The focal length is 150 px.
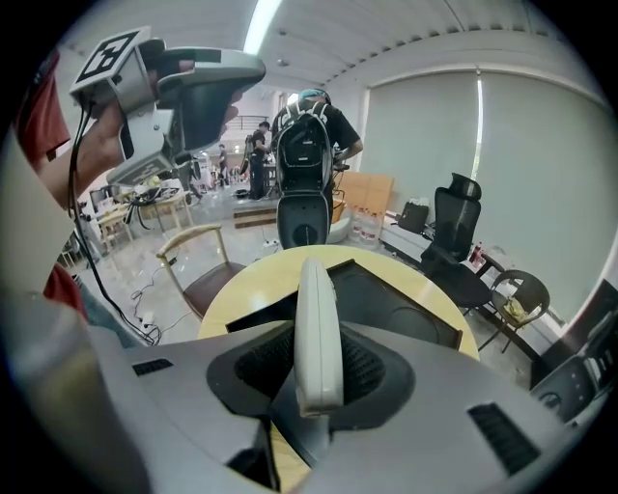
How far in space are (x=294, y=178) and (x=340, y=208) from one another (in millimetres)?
1607

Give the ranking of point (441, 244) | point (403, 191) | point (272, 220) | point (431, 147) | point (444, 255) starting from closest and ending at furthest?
point (444, 255)
point (441, 244)
point (431, 147)
point (403, 191)
point (272, 220)

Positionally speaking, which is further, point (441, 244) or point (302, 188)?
point (441, 244)

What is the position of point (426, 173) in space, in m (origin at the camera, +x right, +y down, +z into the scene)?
(1.588, -1.102, 1.606)

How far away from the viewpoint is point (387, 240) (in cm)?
219.6

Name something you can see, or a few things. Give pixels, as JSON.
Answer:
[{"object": "white remote control", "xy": [318, 324]}, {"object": "black open container", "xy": [388, 301]}, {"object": "round yellow table", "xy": [254, 285]}]

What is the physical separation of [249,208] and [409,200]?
2.963 m

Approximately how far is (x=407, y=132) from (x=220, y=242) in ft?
9.081

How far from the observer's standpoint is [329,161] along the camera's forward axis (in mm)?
762

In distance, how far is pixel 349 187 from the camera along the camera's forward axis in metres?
2.482

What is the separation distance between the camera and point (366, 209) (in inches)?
87.06

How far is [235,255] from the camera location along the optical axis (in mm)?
1825

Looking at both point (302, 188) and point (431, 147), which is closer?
point (302, 188)

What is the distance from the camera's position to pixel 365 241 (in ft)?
7.282

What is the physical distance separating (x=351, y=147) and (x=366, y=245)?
164.5 cm

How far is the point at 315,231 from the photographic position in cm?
100.7

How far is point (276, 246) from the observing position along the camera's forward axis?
2.040m

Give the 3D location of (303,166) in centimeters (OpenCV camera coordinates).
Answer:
(-5.4, -50.6, 79.5)
